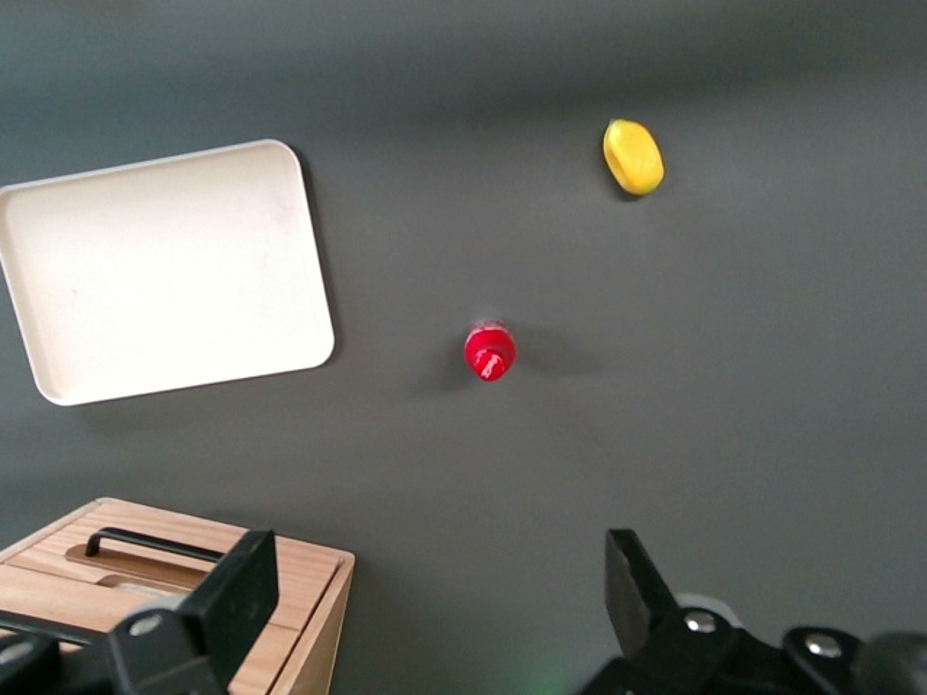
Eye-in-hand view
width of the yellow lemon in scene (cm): 5.3
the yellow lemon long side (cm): 8.6
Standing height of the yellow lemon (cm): 3.6
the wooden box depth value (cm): 54.6
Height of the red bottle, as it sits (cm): 8.6
